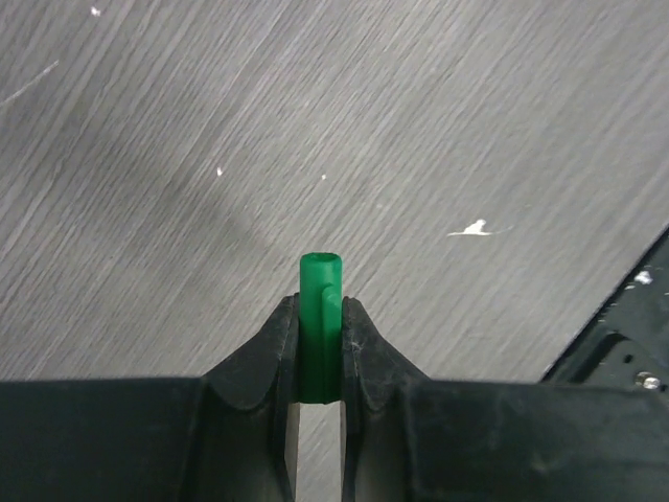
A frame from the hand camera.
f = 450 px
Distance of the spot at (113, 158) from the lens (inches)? Its depth is about 7.1 inches.
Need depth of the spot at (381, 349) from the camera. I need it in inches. Somewhere near 3.9 inches.
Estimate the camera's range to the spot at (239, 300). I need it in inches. It's about 8.3 inches away.
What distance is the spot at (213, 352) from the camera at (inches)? The camera is 8.4 inches from the spot at (213, 352).
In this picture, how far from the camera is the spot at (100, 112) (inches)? It's about 6.9 inches away.
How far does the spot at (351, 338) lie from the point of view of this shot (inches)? Roughly 4.2 inches from the viewpoint.
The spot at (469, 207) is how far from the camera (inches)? Somewhere near 8.9 inches.
